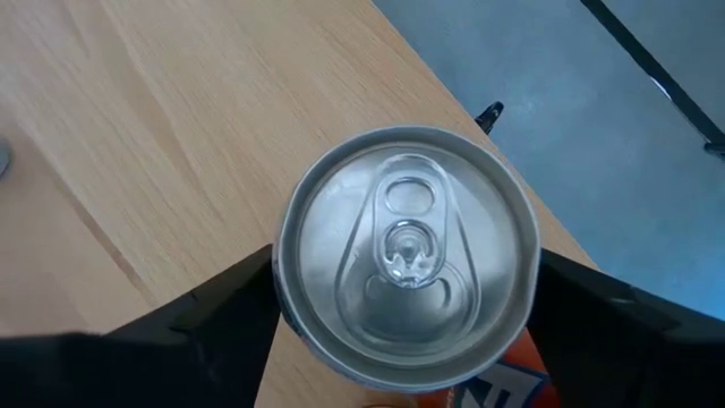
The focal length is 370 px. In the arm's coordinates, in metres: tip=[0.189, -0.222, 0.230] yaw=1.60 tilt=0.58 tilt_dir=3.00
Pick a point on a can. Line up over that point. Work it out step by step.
Can: pixel (406, 255)
Where the gripper would land: (395, 264)
Gap right in the image ≈ -0.003 m
Gap up in the image ≈ 0.001 m
Image right, in the arm's axes = (cos(yaw), sin(yaw)) = (cos(1.60), sin(1.60)) = (-0.029, 1.000)
Image up, in the arm's axes = (-sin(yaw), cos(yaw)) = (-1.000, -0.029)
Move = gap right × image right + gap up × image up = -0.003 × (-0.029, 1.000) + 0.001 × (-1.000, -0.029) = (-0.001, -0.003) m
New position = tip + move = (0.189, -0.222) + (-0.001, -0.003) = (0.188, -0.225) m
Length of the move = √((-0.001)² + (-0.003)²) = 0.003 m
Lined up before moving (within 0.02 m)? 0.003 < 0.02, so yes
